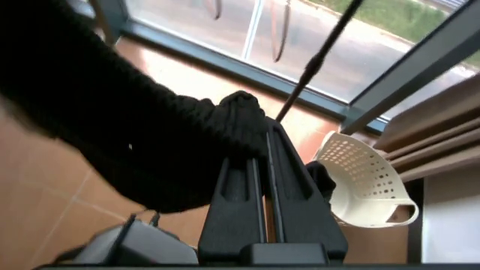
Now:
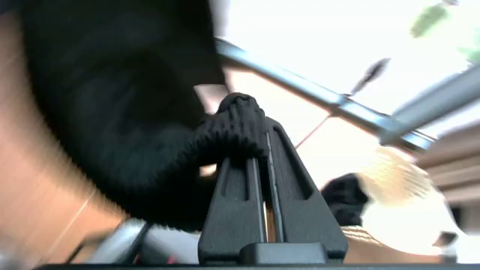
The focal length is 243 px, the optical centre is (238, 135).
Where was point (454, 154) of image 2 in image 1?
[409, 136]
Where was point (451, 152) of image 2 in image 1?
[407, 134]
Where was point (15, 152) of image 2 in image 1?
out of view
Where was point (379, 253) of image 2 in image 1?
[349, 233]
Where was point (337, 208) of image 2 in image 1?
hidden
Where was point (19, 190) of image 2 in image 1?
out of view
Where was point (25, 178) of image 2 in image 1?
out of view
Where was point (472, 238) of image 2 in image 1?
[429, 210]
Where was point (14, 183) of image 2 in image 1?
out of view
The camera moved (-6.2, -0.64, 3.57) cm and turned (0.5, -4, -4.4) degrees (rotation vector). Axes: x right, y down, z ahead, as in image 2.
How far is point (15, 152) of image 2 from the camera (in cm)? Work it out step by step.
In image 1: out of view, so can't triangulate
Estimated depth ≈ 116.6 cm
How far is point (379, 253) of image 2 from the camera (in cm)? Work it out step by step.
In image 1: (349, 233)
Lens distortion: small
Corrected for the turn = (349, 233) rotated by (-0.5, 4, 4.4) degrees = (362, 248)
Disparity in x = 362 - 379 = -17 px
Pixels from centre = 362 - 238 = 124 px
Depth = (focal length · move right - pixels from centre · move ahead) / disparity = (243 · (-6.2) - 124 · 3.57) / (-17) = (-1506.6 - 442.68) / (-17) = -1949.28 / (-17) = 114.7 cm
